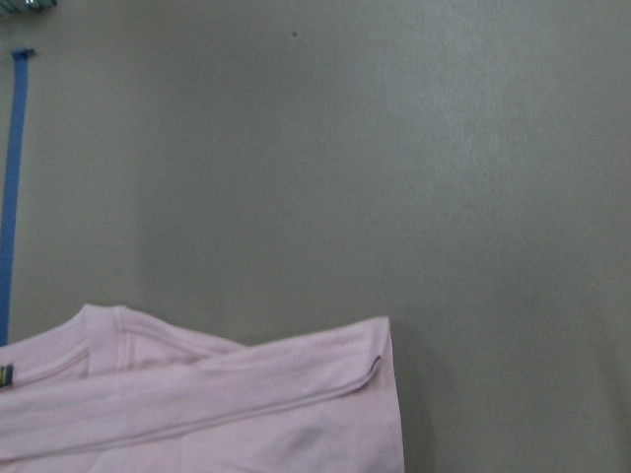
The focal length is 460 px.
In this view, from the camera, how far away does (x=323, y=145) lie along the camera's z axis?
25.8 centimetres

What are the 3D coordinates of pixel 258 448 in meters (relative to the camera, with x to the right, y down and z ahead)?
(-0.029, 0.106, 0.225)

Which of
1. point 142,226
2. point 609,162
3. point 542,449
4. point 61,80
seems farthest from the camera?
point 61,80

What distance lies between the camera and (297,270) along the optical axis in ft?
0.804

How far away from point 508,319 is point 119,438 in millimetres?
208

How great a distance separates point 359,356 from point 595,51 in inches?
8.11

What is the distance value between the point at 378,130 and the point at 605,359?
0.160m

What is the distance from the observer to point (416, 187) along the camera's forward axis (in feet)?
0.801

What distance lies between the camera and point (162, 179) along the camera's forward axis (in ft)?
0.887

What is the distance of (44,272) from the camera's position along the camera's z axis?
27.0cm

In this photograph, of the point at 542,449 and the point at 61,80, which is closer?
the point at 542,449

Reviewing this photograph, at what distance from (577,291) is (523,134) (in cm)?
8.5

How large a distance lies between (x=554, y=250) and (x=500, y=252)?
1.01 inches

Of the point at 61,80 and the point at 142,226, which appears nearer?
the point at 142,226

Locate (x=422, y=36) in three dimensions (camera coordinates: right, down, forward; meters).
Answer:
(0.061, -0.114, 0.263)

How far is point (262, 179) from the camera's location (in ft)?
0.852

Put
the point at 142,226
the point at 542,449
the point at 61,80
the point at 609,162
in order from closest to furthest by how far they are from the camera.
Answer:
the point at 542,449 → the point at 609,162 → the point at 142,226 → the point at 61,80

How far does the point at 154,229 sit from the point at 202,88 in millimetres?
91

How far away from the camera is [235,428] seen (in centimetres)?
23.0

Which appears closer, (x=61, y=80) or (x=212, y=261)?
(x=212, y=261)

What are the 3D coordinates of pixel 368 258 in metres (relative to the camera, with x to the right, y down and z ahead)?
(0.027, 0.013, 0.240)

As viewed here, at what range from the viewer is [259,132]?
0.267 meters

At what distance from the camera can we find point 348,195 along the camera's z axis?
24.9 centimetres
